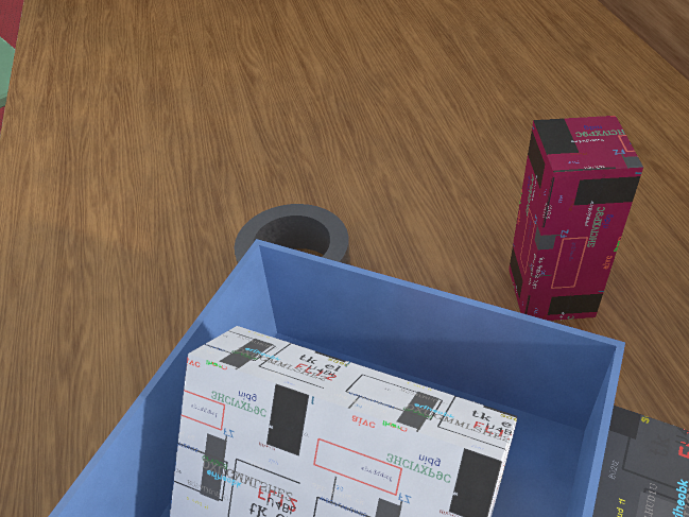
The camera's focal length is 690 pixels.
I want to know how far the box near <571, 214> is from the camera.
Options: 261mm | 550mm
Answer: 550mm
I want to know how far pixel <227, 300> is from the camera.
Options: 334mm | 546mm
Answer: 546mm
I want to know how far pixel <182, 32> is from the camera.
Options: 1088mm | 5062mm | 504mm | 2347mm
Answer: 1088mm
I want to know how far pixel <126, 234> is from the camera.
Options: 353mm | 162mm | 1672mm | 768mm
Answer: 768mm
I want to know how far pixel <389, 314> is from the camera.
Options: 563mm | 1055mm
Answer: 563mm
